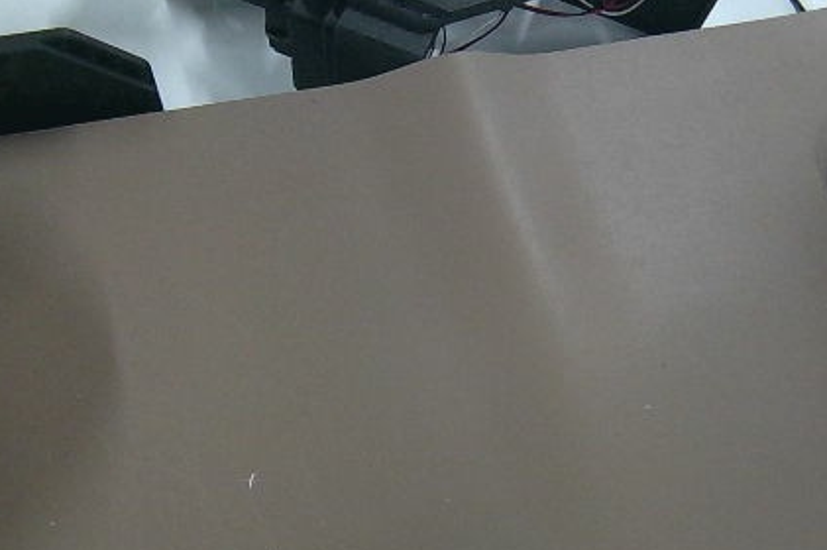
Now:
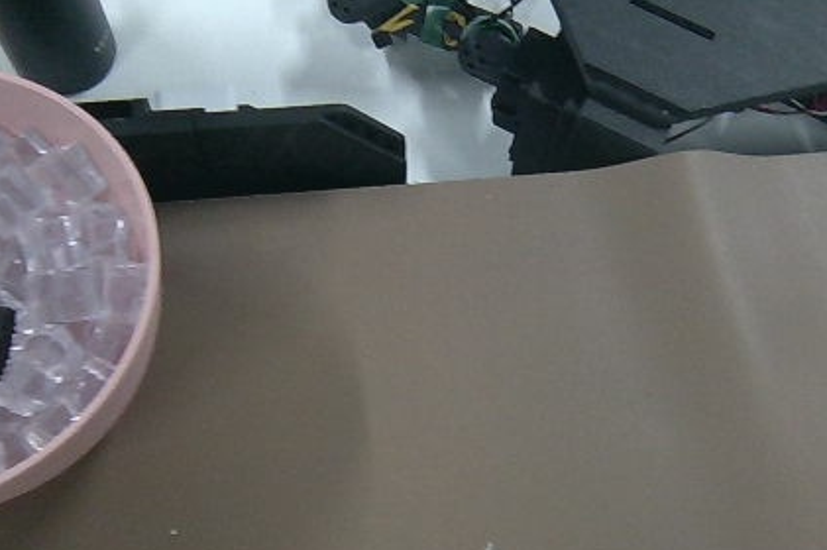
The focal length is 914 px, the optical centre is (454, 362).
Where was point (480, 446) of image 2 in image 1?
[241, 375]
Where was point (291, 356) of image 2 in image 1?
[32, 300]
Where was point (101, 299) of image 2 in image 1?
out of view
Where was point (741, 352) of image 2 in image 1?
[516, 254]
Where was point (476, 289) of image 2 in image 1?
[233, 214]
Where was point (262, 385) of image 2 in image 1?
[0, 334]
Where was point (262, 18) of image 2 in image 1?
out of view
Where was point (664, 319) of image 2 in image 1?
[435, 227]
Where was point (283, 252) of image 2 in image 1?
[21, 192]
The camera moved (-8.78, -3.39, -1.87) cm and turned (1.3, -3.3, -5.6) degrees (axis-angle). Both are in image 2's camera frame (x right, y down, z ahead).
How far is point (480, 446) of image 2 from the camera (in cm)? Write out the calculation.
Same point in image 1: (241, 375)
Lens distortion: small
Corrected for the turn = (241, 375) rotated by (-1.3, 3.3, 5.6) degrees = (294, 377)
Parallax in x = 294 - 480 = -186 px
Pixels from centre = 294 - 454 = -160 px
Depth = (focal length × move right - pixels from centre × move ahead) / parallax = (914 × (-8.78) - (-160) × (-1.87)) / (-186) = (-8024.92 - 299.2) / (-186) = -8324.12 / (-186) = 44.8 cm
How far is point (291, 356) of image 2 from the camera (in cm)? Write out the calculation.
Same point in image 1: (32, 300)
Lens distortion: small
Corrected for the turn = (32, 300) rotated by (-1.3, 3.3, 5.6) degrees = (102, 285)
Parallax in x = 102 - 291 = -189 px
Pixels from centre = 102 - 454 = -352 px
Depth = (focal length × move right - pixels from centre × move ahead) / parallax = (914 × (-8.78) - (-352) × (-1.87)) / (-189) = (-8024.92 - 658.24) / (-189) = -8683.16 / (-189) = 45.9 cm
